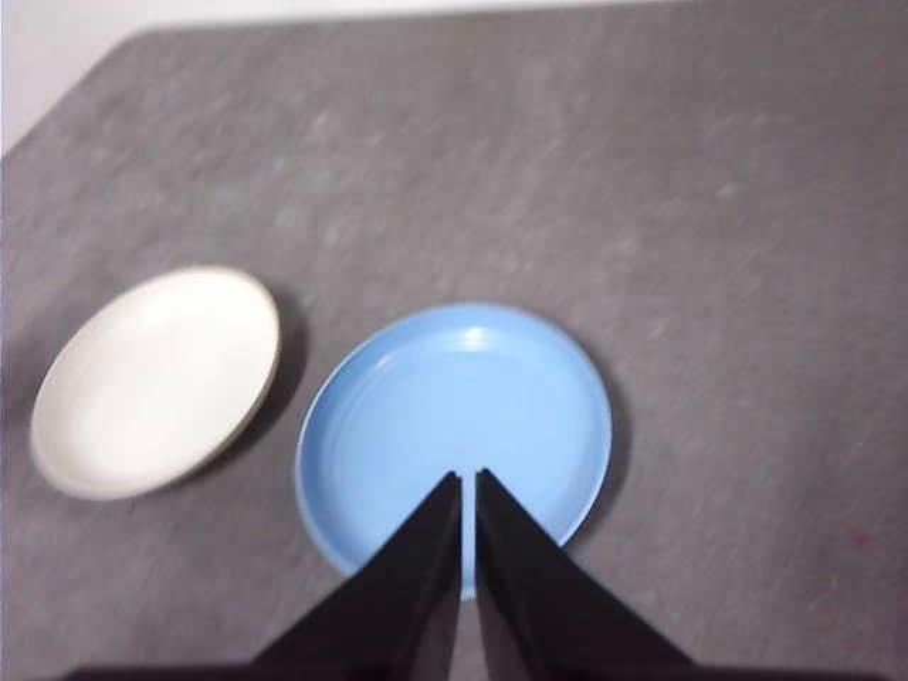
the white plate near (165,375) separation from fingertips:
17.7 inches
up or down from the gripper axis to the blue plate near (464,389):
down
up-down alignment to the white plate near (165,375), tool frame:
down by 5.4 inches
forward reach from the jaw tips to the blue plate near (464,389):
11.4 inches
